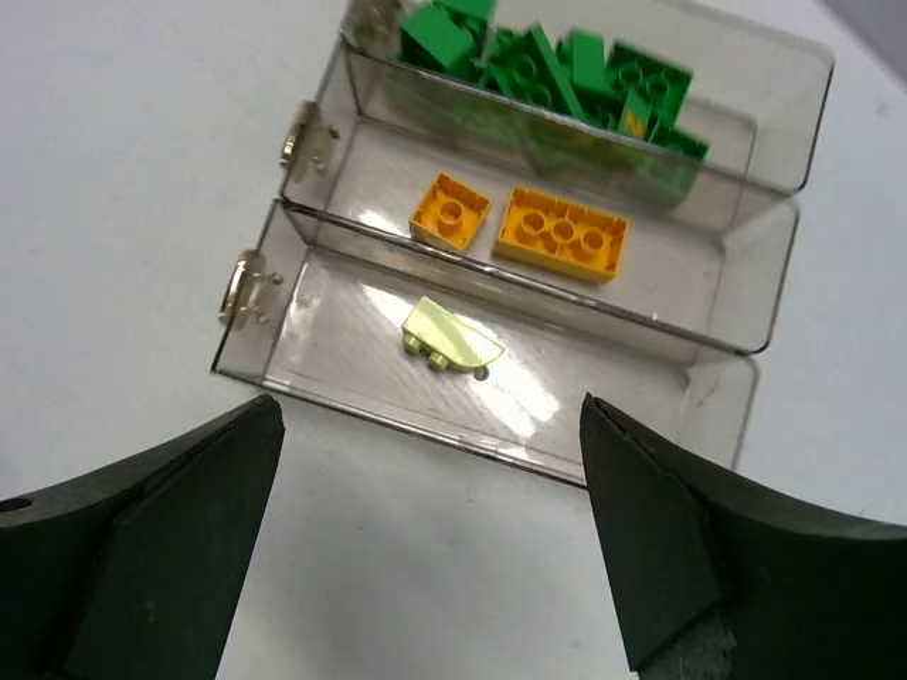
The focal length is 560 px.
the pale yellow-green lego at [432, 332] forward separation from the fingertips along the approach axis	3.6 in
